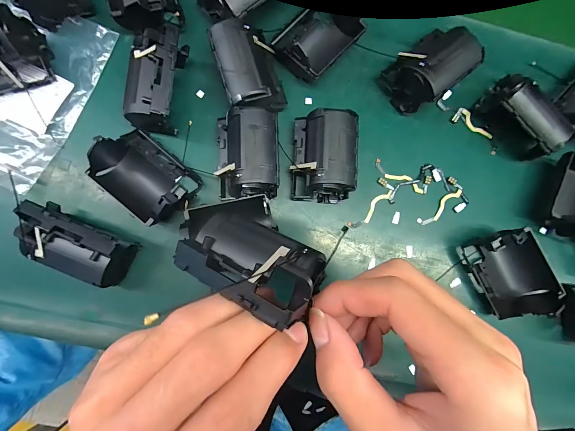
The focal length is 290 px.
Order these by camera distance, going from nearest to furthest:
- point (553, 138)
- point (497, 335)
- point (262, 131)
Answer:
point (497, 335), point (262, 131), point (553, 138)

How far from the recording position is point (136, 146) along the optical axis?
0.783 feet

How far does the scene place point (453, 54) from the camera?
0.237 metres

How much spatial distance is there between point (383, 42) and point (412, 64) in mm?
50

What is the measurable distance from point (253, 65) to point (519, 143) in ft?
0.841

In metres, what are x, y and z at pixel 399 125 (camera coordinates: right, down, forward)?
(0.105, -0.084, 0.271)

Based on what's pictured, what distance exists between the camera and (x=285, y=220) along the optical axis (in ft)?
0.838

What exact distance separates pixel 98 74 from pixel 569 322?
18.40 inches

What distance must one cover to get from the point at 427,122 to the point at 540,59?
0.421 ft

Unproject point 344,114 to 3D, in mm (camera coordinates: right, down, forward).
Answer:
(45, -79, 228)

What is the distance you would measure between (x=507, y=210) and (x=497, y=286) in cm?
7.4

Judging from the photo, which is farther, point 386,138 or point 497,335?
point 386,138

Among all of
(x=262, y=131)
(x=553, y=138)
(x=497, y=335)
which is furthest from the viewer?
(x=553, y=138)

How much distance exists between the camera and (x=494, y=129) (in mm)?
273

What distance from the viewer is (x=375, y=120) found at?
269mm

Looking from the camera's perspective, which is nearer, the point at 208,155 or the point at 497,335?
the point at 497,335

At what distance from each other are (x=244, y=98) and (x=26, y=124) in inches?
7.32

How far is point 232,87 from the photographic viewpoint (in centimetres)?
22.3

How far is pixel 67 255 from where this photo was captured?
0.665ft

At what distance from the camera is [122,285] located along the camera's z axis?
0.237 metres

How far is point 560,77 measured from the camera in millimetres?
284

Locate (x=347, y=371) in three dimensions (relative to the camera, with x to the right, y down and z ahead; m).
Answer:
(0.025, 0.066, 0.122)

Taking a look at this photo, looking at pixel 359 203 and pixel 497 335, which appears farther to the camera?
pixel 359 203
